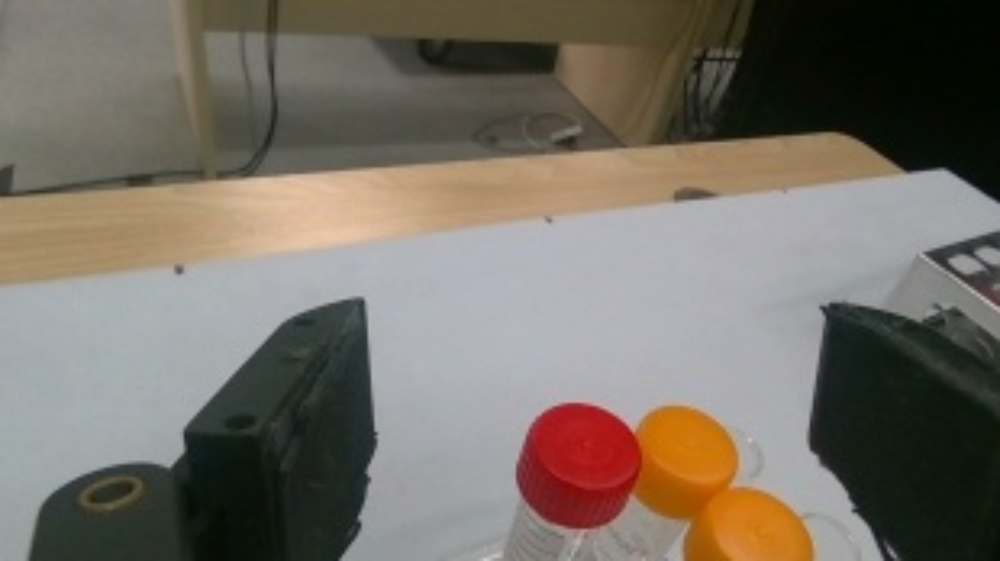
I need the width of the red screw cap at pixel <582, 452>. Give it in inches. 0.8 in
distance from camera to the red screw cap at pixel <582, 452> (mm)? 121 mm
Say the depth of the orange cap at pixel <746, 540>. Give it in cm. 12.1 cm
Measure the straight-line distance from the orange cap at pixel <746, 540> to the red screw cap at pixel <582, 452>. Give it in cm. 3.2 cm
